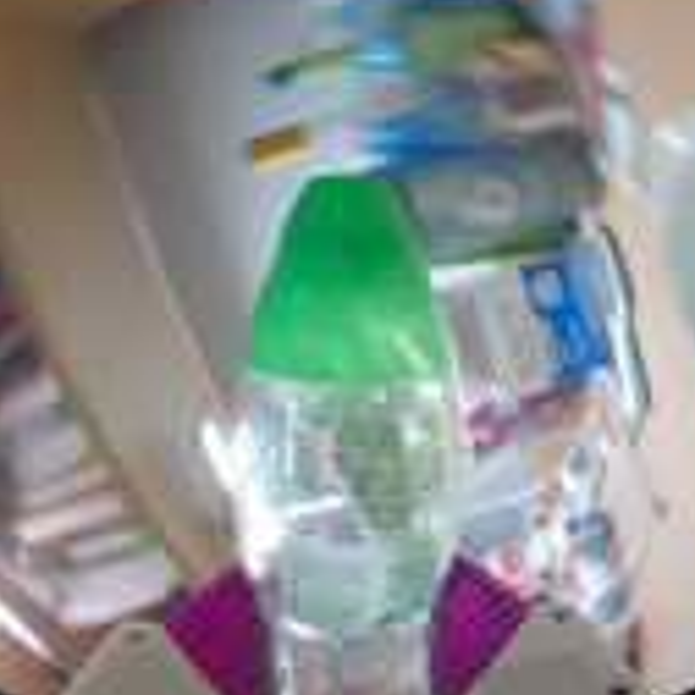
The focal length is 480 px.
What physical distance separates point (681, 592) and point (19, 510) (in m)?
0.694

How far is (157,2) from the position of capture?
0.514m

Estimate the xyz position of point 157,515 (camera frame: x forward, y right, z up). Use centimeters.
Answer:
(37.8, -16.5, -14.5)

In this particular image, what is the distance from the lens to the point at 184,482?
17.67 inches

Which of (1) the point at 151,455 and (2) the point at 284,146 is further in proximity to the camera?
(1) the point at 151,455

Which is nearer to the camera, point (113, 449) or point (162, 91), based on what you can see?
point (113, 449)

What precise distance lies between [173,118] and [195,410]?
0.401 metres

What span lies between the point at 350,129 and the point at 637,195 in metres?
0.226

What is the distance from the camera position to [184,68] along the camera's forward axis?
561mm

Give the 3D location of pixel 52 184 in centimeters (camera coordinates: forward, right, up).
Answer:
(35.3, -26.2, 14.7)

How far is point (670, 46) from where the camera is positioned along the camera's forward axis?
18.7 centimetres

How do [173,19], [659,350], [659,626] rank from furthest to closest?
[173,19], [659,626], [659,350]

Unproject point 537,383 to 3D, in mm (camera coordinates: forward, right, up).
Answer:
(441, 184, -34)

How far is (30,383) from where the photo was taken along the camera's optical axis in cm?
36.8

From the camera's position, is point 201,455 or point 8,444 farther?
point 201,455

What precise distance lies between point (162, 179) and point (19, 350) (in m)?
0.359

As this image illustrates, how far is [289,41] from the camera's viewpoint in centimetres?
55.2

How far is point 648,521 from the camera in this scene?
1.334 ft

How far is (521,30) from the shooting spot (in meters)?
0.320

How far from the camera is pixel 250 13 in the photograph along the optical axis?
0.533 meters

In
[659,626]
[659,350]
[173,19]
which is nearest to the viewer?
[659,350]

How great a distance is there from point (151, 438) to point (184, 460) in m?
0.062

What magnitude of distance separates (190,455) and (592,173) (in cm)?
47.0
